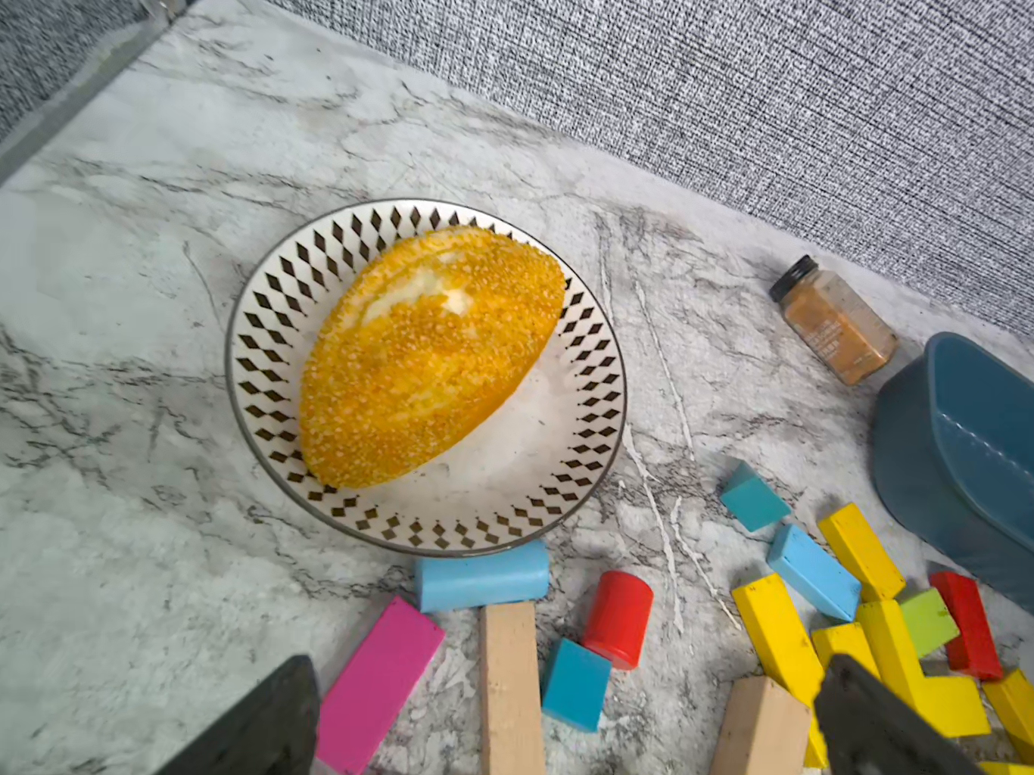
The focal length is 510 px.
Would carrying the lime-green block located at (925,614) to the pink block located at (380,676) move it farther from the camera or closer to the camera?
closer
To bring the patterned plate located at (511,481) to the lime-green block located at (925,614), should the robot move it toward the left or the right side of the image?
right
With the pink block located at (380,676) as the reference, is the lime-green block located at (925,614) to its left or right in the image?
right
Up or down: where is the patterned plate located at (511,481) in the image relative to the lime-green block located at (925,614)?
up
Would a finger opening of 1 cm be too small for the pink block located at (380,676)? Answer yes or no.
yes
